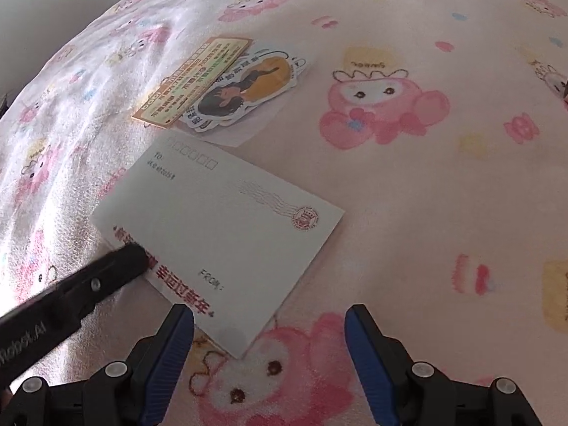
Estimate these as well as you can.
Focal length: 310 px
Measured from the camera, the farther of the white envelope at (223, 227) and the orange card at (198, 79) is the orange card.
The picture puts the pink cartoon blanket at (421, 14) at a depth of 20.4 centimetres.
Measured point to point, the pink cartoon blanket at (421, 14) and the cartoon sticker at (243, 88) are 18.8 centimetres apart.
